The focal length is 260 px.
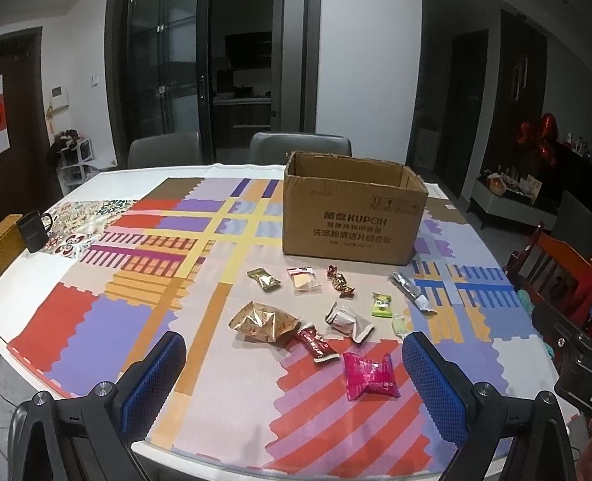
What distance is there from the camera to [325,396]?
0.260 metres

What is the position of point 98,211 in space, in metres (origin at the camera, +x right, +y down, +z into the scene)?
(-0.599, -0.100, 0.633)

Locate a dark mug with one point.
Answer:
(34, 231)

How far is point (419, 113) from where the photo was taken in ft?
10.421

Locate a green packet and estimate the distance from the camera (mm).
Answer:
(380,304), 366 mm

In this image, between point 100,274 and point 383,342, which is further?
point 100,274

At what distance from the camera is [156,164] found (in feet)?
3.223

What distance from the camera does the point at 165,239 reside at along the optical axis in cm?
51.0

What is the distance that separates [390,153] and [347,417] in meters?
1.581

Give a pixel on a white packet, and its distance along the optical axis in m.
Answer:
(347, 321), 0.321 m

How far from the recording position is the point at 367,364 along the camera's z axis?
0.263 metres

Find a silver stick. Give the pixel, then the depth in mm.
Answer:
[412, 291], 385 mm

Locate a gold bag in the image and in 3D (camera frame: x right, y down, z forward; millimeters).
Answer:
(262,321), at (-41, 99, 310)

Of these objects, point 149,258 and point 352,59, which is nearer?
point 149,258

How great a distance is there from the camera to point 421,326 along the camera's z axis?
1.126 ft

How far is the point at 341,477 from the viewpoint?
17.7cm

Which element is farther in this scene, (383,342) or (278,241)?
(278,241)

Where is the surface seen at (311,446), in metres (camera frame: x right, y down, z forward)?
(0.017, 0.209, 0.209)

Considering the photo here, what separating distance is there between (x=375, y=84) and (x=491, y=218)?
5.848 feet

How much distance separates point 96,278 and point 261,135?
2.368 feet

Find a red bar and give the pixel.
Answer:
(315, 342)

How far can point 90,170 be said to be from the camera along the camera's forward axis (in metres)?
1.590

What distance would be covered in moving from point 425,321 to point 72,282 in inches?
25.59
